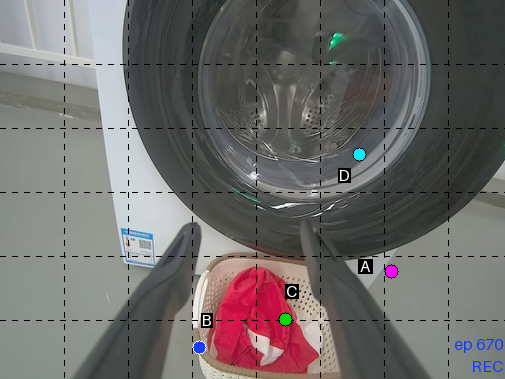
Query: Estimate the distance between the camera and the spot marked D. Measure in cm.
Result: 44.8 centimetres
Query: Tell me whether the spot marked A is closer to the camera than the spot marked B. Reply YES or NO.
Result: NO
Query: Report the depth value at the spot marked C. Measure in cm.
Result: 47.7 centimetres
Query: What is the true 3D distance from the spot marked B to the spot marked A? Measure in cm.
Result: 69.4 centimetres
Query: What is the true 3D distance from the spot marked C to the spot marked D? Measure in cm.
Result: 34.0 centimetres
